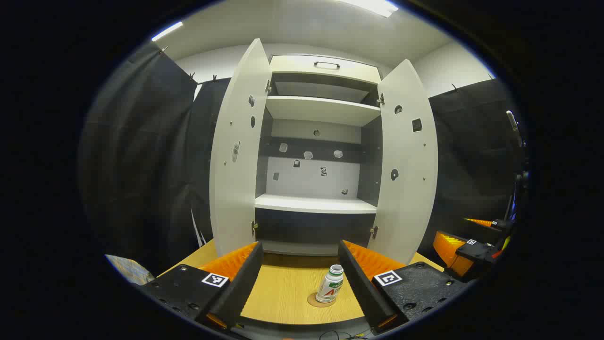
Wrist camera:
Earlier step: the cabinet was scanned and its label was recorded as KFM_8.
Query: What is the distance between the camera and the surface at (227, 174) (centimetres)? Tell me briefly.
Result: It's 30.2 cm away.
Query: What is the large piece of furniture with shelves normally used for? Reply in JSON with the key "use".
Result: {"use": "storing things"}
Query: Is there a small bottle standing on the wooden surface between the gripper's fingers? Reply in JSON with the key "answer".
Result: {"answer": "yes"}
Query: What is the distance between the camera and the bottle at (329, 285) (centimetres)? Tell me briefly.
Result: It's about 29.8 cm away.
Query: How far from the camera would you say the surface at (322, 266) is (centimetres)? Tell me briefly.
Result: Around 55.3 cm.
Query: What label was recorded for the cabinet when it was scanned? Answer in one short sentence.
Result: The cabinet's label was recorded as KFM_8.
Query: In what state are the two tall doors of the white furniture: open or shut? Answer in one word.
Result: Open
